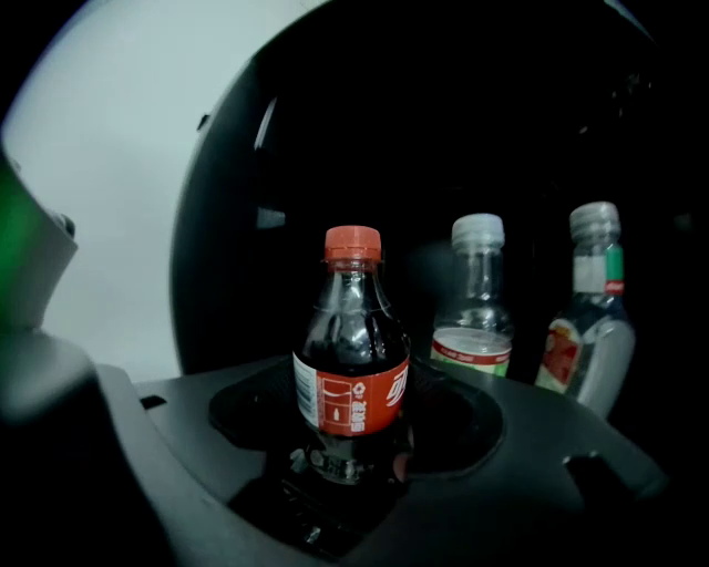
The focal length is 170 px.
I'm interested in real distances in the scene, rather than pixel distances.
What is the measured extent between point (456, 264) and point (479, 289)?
0.093 feet

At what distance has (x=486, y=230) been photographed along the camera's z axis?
0.101 meters

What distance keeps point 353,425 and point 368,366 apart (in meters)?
0.031

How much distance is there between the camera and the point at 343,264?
0.247ft

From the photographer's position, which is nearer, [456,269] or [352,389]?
[352,389]

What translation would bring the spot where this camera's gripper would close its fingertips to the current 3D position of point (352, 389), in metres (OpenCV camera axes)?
(0.006, -0.009, -0.048)

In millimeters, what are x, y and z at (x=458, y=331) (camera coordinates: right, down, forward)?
(76, 39, 108)

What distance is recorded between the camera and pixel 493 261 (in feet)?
0.337

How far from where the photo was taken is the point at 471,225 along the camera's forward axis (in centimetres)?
10.9

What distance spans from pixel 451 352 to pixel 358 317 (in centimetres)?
8.5

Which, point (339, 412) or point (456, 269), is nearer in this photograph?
point (339, 412)

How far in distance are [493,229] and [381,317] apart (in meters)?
0.108

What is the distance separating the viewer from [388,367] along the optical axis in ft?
0.205

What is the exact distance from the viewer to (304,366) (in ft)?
0.214

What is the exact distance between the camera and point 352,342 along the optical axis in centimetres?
6.4

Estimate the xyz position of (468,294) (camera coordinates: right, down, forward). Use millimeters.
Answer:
(87, 12, 113)

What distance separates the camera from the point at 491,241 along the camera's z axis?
3.96 inches

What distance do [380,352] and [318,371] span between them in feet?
0.086

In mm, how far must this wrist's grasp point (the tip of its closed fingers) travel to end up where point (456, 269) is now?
111

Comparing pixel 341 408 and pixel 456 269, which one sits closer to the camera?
pixel 341 408

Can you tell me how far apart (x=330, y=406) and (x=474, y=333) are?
103mm

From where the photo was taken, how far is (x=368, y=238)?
76mm

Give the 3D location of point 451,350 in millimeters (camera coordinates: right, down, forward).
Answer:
(70, 52, 104)
